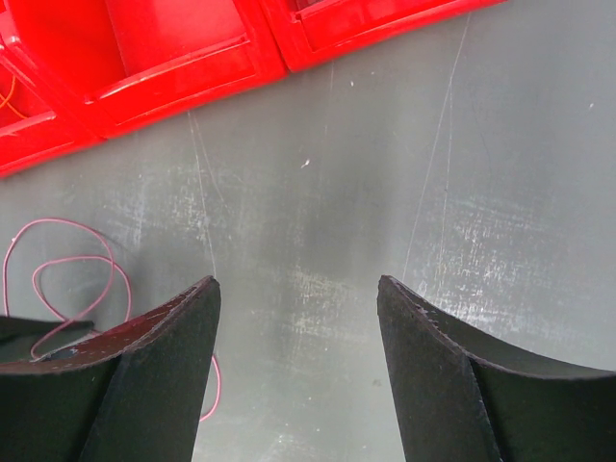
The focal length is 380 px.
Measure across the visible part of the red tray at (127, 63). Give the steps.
Actual span ≈ 13.0 cm
Edge pixels: (24, 68), (285, 68)
Span in pixels = 285 - 24 = 261 px
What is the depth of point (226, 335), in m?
0.264
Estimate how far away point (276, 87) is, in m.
0.235
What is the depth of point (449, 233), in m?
0.226
